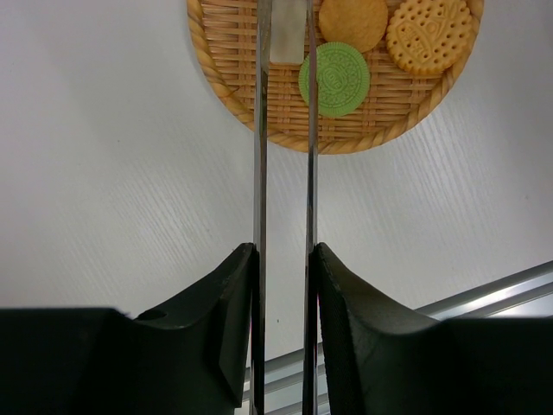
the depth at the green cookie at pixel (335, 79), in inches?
8.3

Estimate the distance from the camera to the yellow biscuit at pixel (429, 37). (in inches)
7.8

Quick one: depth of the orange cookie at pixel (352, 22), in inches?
8.2

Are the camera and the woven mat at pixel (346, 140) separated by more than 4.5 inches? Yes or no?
Yes

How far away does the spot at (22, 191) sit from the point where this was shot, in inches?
10.3

